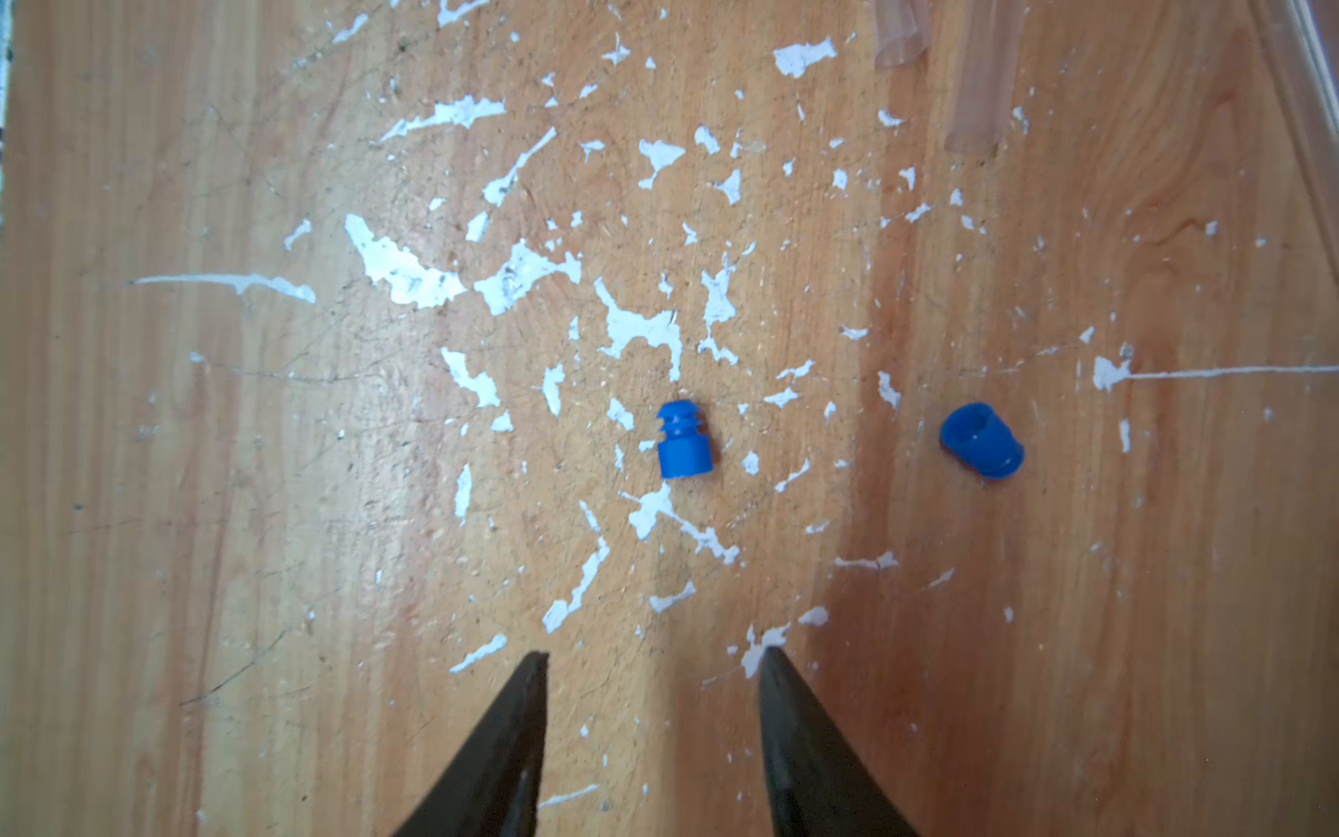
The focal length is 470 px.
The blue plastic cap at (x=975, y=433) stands 15 millimetres high.
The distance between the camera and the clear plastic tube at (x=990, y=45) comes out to 152 millimetres.
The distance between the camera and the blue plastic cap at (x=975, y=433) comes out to 142 millimetres.
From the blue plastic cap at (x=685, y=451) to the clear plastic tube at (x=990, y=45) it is 159 millimetres.
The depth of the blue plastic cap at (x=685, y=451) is 135 millimetres.
